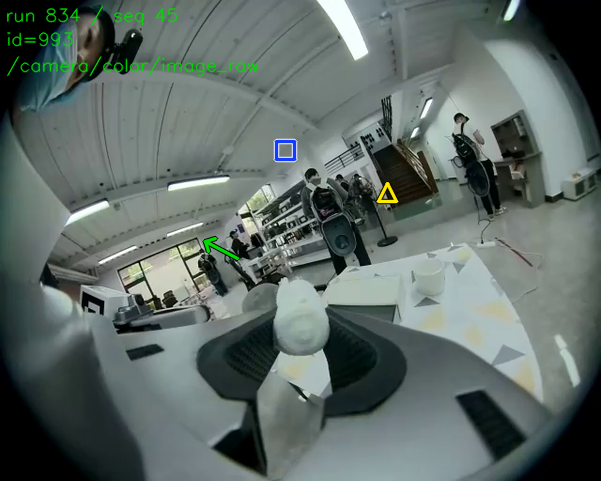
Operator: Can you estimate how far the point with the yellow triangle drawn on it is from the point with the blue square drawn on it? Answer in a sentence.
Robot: In the real scene, the point with the blue square drawn on it and the point with the yellow triangle drawn on it are separated by 3.32 m, point to point.
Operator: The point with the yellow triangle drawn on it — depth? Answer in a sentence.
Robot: The range from the camera to the point with the yellow triangle drawn on it is 3.99 m.
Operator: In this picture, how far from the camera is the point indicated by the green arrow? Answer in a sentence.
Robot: The distance between the lens and the point indicated by the green arrow is 5.18 m.
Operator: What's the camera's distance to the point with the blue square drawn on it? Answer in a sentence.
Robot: The depth of the point with the blue square drawn on it is 3.28 m.
